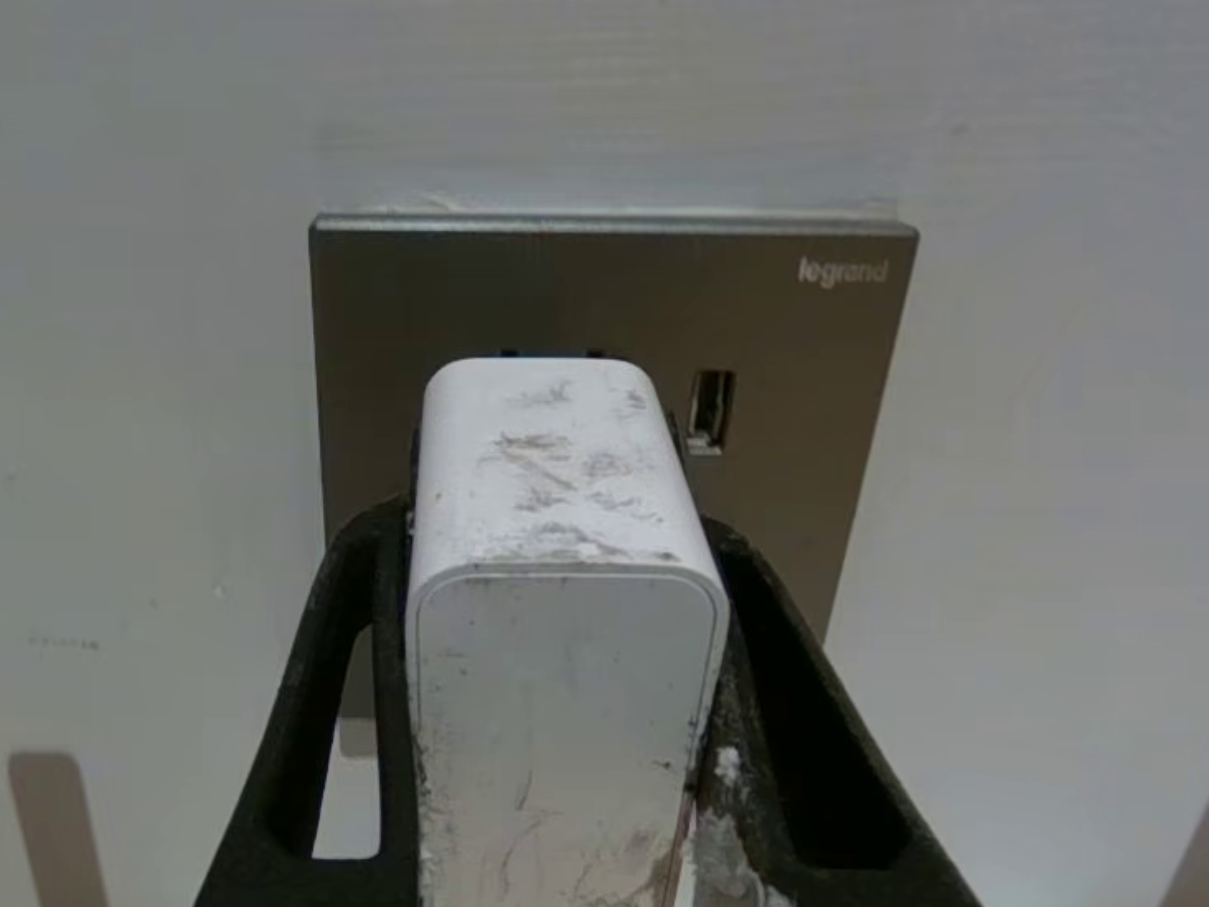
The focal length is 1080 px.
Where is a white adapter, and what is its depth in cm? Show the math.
Position in the image: (569, 599)
Edges: (408, 662), (719, 662)
Span in pixels = 719 - 408 = 311 px
True span ~ 2.9 cm
Distance from the camera = focal length * true span / span in pixels = 1080 * 2.9 / 311 = 10.1 cm
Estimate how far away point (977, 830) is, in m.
0.219
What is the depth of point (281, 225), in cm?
16.2
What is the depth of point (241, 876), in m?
0.081
